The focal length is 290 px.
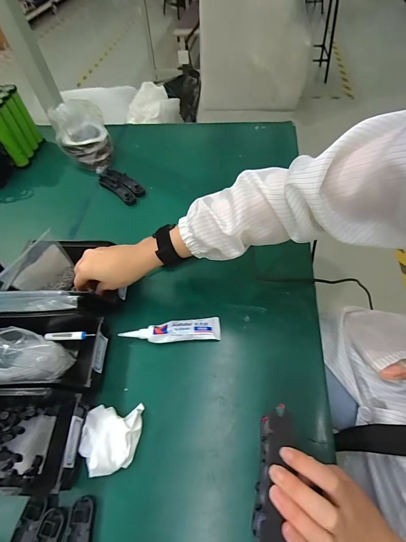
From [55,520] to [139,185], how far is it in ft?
1.953

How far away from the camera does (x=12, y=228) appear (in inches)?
28.39

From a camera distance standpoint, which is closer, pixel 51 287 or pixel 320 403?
pixel 320 403

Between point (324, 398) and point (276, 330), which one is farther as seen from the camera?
point (276, 330)

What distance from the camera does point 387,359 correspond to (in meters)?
0.381

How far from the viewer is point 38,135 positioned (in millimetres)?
829

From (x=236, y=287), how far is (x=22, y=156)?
673 mm

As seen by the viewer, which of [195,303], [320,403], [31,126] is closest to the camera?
[320,403]

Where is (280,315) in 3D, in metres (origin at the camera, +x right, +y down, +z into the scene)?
(0.124, 0.072, 0.460)

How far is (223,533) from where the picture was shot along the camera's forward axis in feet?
1.037

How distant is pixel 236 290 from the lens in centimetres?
48.4

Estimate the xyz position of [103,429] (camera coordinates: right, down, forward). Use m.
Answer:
(-0.124, 0.197, 0.358)

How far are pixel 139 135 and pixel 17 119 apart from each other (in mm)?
302

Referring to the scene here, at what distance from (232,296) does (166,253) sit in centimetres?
14.6

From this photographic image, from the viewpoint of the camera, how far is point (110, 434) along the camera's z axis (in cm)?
35.5

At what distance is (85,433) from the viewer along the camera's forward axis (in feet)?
1.218

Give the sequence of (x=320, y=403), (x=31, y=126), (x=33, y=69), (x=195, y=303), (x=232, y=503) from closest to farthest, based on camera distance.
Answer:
(x=232, y=503), (x=320, y=403), (x=195, y=303), (x=33, y=69), (x=31, y=126)

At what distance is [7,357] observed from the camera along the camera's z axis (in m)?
0.344

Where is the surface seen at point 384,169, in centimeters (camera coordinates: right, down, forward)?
(15.5, -8.7, 24.6)

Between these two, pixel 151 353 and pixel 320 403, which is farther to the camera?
pixel 151 353

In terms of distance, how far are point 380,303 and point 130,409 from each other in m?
1.233

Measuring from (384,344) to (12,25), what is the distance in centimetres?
91.3

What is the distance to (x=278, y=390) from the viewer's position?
399 millimetres
